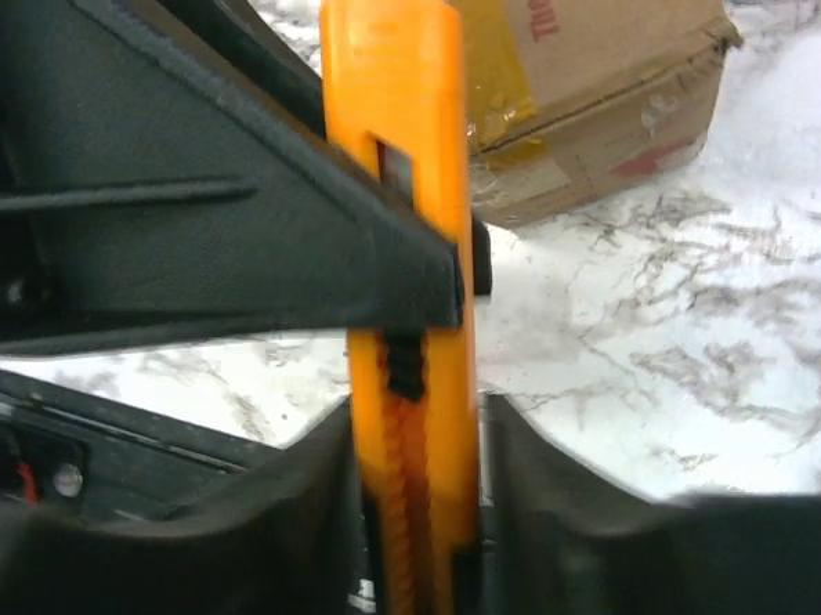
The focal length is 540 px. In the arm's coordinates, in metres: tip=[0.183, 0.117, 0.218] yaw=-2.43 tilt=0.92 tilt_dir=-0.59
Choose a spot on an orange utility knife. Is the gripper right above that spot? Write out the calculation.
Orange utility knife: at (394, 102)
Where the gripper would land: (550, 366)
Error right in the image: about 0.020 m (as if seen from straight overhead; perspective puts the point's pixel left of the landing spot)
Error up in the image: about 0.057 m
Image right, in the arm's axes = (cos(yaw), sin(yaw)) = (cos(-2.43), sin(-2.43)) = (-0.757, -0.653)
Image up, in the arm's axes = (-sin(yaw), cos(yaw)) = (0.653, -0.757)
Move = error right * image right + error up * image up = 0.020 * (-0.757, -0.653) + 0.057 * (0.653, -0.757) = (0.022, -0.056) m
Target = tip + move = (0.183, 0.117) + (0.022, -0.056) = (0.205, 0.061) m
Distance to move = sqrt(0.022^2 + (-0.056)^2) = 0.060 m
Lined up (within 0.02 m)? 0.060 >= 0.02, so no
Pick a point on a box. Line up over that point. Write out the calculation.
Box: at (590, 93)
Where the gripper would land: (550, 366)
Error right in the image: about 0.041 m
Error up in the image: about 0.104 m
Image right, in the arm's axes = (cos(yaw), sin(yaw)) = (cos(-2.43), sin(-2.43)) = (-0.757, -0.653)
Image up, in the arm's axes = (-sin(yaw), cos(yaw)) = (0.653, -0.757)
Move = error right * image right + error up * image up = 0.041 * (-0.757, -0.653) + 0.104 * (0.653, -0.757) = (0.037, -0.106) m
Target = tip + move = (0.183, 0.117) + (0.037, -0.106) = (0.220, 0.011) m
Distance to move = sqrt(0.037^2 + (-0.106)^2) = 0.112 m
Lined up before moving (within 0.02 m)? 0.112 >= 0.02, so no
